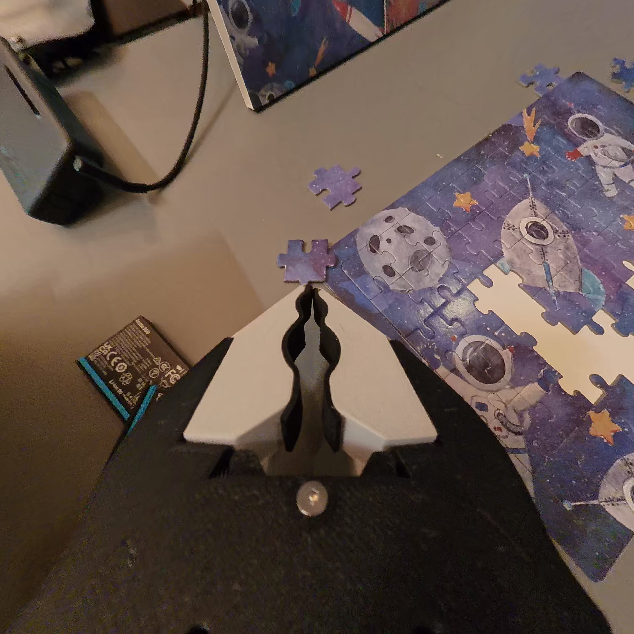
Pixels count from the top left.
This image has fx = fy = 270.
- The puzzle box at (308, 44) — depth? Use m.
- Roughly 0.210 m.
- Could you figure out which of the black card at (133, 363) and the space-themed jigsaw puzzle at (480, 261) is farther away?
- The space-themed jigsaw puzzle.
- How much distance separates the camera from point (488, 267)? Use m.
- Roughly 0.174 m.
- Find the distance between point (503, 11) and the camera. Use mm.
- Roughly 259 mm.
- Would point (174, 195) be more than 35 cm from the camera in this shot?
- Nope.
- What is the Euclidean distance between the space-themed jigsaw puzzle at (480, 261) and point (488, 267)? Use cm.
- Roughly 0.7 cm.
